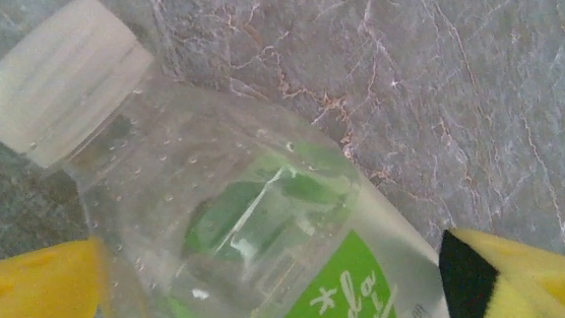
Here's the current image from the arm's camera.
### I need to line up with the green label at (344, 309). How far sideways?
right by 1.6 cm

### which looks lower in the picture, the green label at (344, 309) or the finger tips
the green label at (344, 309)

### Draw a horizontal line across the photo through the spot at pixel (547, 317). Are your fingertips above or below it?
above

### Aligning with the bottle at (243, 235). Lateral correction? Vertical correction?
left by 0.5 cm, up by 1.1 cm

